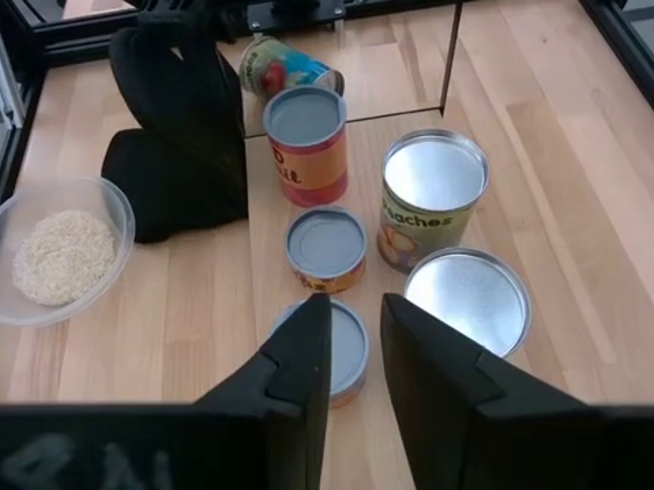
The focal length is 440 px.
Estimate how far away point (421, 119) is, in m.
0.44
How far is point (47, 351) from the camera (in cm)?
40.5
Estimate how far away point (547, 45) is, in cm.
53.8
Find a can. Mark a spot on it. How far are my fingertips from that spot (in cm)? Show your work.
Where the fingertips would meet: pixel (355, 319), depth ≈ 10.9 cm
Can: pixel (433, 168), depth ≈ 29.1 cm
Ahead = object depth − fingertip depth = 29.1 − 10.9 = 18.2 cm
Right of the fingertips ≈ 7.0 cm
Down from the fingertips ≈ -6.9 cm
Total distance = √(ahead² + right² + down²) = √(18.2² + 7.0² + (-6.9)²) = 20.7 cm
